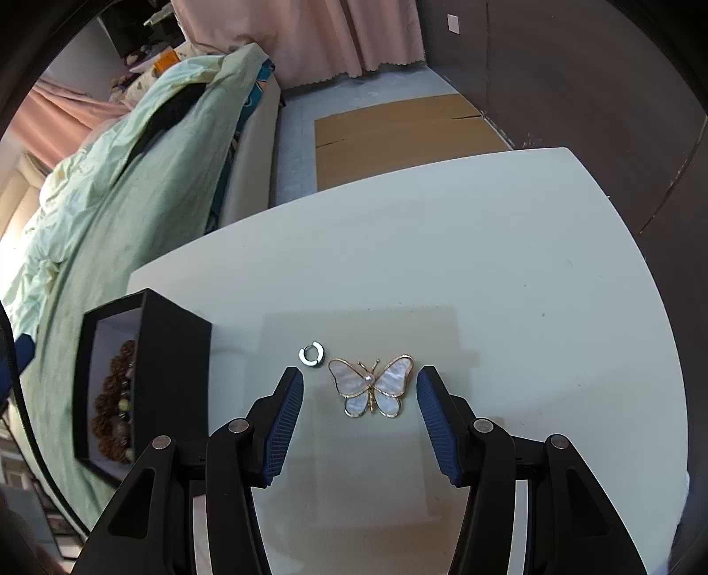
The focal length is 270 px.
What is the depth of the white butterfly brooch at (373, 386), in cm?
13.1
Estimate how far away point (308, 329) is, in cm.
14.5
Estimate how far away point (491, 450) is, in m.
0.065
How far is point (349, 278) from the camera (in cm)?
15.0
